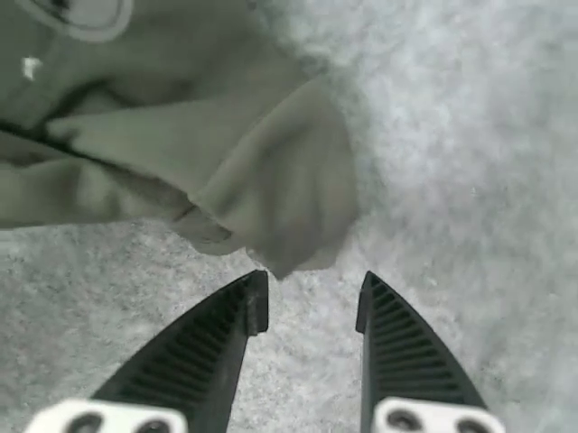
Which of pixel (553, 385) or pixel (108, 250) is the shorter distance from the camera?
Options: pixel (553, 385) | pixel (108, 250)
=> pixel (108, 250)
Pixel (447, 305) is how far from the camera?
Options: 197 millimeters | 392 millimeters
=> 197 millimeters
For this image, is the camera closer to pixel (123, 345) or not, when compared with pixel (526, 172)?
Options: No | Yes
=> No
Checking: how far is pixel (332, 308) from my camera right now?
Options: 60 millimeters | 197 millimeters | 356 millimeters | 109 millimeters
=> 197 millimeters
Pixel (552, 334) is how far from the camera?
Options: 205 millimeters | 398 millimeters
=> 205 millimeters
